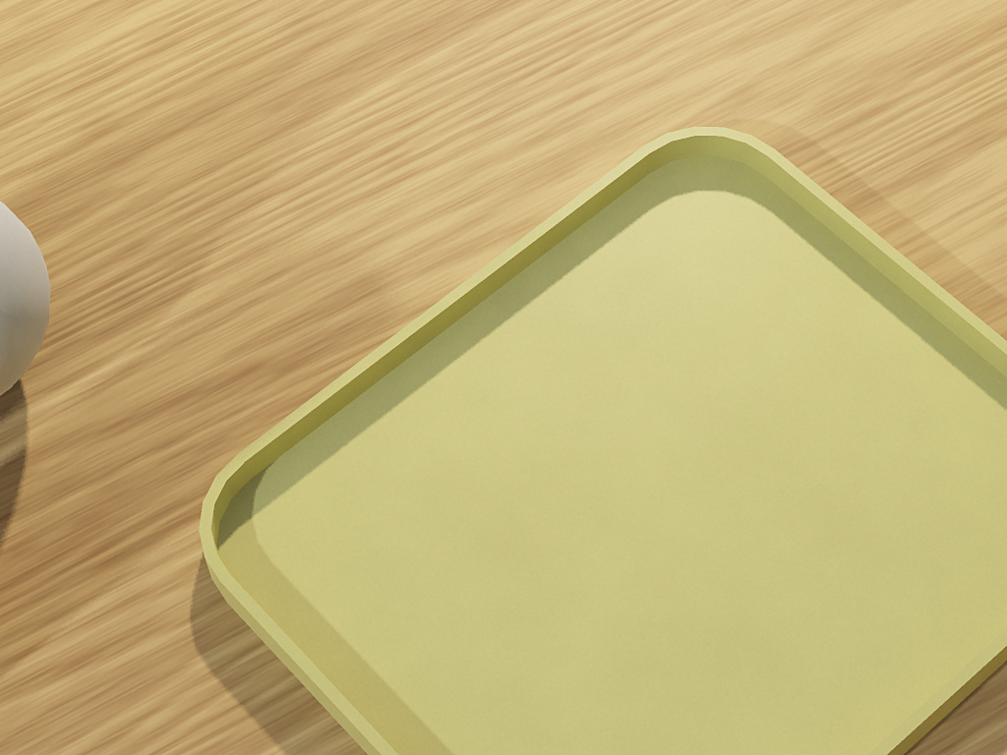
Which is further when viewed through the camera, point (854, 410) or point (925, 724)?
point (854, 410)

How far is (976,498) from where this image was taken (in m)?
0.69

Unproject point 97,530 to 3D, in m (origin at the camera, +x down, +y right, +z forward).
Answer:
(0.044, -0.118, 0.696)

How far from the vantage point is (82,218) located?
754mm

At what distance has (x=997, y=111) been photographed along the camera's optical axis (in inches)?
29.91

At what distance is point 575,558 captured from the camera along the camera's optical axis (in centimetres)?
68.1

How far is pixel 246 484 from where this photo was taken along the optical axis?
0.70 meters

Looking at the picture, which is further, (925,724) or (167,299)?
(167,299)

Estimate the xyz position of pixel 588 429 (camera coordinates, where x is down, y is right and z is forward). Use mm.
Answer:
(15, 25, 703)

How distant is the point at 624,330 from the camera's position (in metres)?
0.72

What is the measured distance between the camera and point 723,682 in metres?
0.66

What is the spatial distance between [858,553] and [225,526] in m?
0.18

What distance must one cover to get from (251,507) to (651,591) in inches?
4.67

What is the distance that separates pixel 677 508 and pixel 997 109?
0.584ft

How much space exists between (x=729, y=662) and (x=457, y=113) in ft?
0.69

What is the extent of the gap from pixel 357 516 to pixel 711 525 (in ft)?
0.33

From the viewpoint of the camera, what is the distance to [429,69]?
2.555 feet

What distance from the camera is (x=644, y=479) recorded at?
0.69m

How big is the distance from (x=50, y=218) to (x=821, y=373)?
0.25 metres

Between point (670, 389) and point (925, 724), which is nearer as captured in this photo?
point (925, 724)

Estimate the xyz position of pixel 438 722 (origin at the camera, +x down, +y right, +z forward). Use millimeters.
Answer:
(95, -18, 657)
